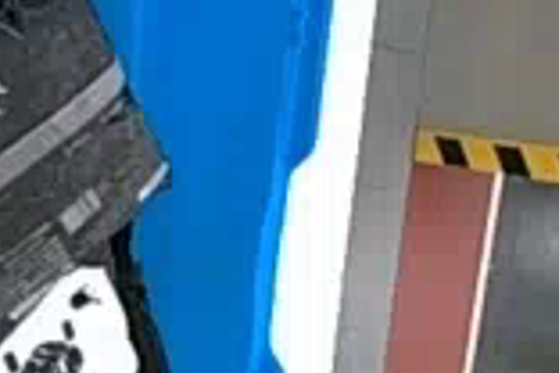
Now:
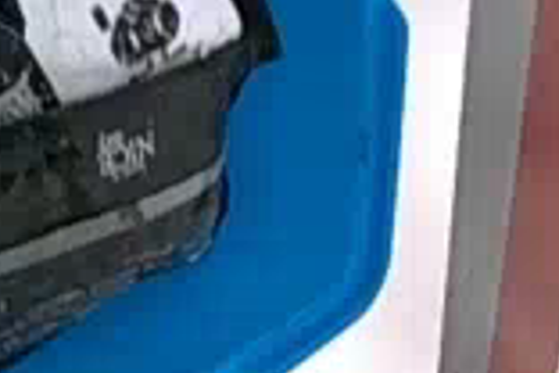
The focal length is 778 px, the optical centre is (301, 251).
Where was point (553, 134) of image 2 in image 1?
out of view
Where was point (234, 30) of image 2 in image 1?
[131, 370]
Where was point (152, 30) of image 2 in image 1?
[56, 371]
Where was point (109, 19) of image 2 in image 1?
[19, 363]
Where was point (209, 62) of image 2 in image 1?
out of view
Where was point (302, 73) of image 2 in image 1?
out of view
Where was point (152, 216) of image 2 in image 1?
out of view
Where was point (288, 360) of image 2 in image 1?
out of view
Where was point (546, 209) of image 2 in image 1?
out of view
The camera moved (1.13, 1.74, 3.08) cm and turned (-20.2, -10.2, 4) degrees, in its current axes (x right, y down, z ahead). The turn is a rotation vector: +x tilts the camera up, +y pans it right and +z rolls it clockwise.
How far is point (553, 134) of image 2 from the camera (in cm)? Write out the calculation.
Same point in image 1: out of view, so can't triangulate
Depth ≈ 285.6 cm
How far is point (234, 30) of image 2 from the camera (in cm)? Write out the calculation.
Same point in image 1: (131, 370)
Lens distortion: small
With the camera's turn undone = (131, 370) rotated by (20.2, 10.2, -4) degrees = (272, 99)
Disparity in y = 99 - 30 = 69 px
Pixels from centre = 99 - 251 = -152 px
Depth = (focal length × move down - pixels from centre × move ahead) / disparity = (778 × 1.74 - (-152) × 3.08) / 69 = (1353.72 - (-468.16)) / 69 = 1821.88 / 69 = 26.4 cm
